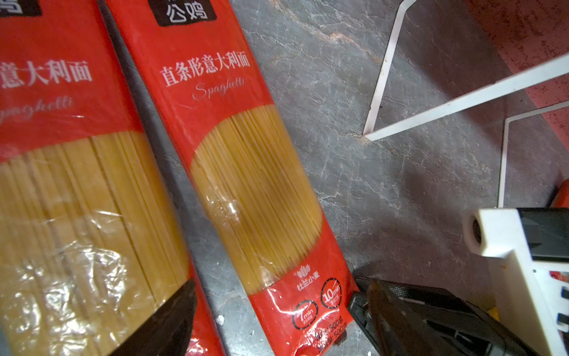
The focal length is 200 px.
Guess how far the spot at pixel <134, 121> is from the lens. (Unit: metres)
I'd estimate 0.127 m.
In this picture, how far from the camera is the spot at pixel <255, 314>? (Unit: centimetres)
About 15.9 cm from the camera.
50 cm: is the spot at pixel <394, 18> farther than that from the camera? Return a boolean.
false
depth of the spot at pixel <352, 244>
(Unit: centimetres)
I'd estimate 20.2 cm.
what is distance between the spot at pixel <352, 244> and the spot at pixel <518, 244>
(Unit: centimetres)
They're about 11.2 cm apart.
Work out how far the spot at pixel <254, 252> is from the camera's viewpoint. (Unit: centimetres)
It's about 13.9 cm away.
